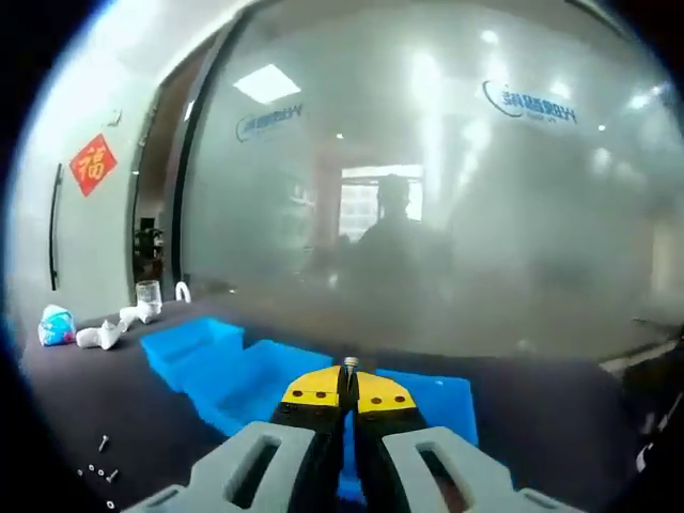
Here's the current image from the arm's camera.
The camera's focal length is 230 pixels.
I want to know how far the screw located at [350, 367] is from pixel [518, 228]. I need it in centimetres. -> approximately 38.6cm
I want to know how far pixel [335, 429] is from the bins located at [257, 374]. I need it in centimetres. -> approximately 27.6cm
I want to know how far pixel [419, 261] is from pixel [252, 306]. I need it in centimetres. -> approximately 43.2cm
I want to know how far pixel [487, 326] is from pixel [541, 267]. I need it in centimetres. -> approximately 15.5cm
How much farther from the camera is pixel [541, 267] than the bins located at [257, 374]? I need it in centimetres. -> approximately 4.1cm
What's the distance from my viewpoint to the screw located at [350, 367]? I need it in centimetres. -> approximately 11.5cm
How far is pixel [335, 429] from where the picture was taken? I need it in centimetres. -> approximately 5.9cm
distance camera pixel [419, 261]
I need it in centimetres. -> approximately 39.8cm
